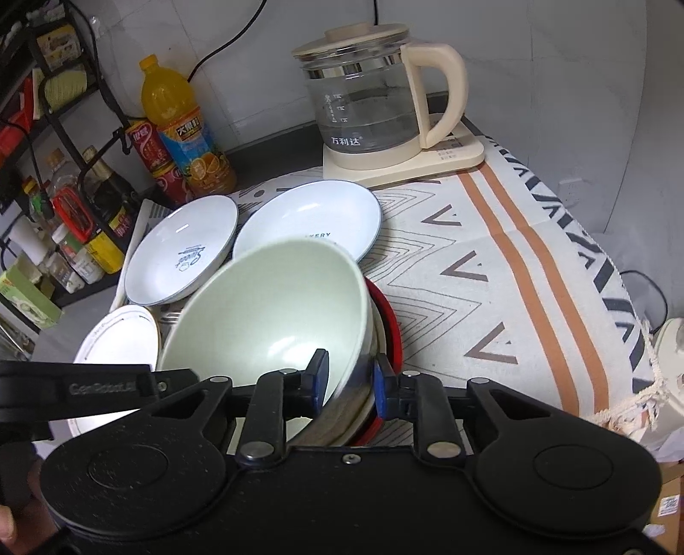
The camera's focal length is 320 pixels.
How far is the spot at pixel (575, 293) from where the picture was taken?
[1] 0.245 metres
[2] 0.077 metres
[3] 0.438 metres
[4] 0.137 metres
1
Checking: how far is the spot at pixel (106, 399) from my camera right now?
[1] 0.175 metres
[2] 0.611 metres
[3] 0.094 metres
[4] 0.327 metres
3
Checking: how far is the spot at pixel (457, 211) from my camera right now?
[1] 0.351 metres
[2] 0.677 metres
1
